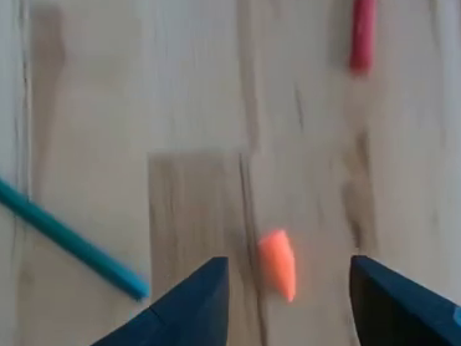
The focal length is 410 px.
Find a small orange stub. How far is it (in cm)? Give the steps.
Location: (277, 264)
Opposite edges: (269, 233), (291, 300)
Apparent span = √((291 − 269)² + (300 − 233)²) = 71 px
Actual span ≈ 2.6 cm
Distance = focal length × actual span / apparent span = 410 × 2.6 / 71 = 15.0 cm
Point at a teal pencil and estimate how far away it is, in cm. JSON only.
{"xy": [1, 192], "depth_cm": 15.0}
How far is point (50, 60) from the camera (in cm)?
15.6
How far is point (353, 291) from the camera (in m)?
0.103
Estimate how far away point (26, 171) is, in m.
0.152
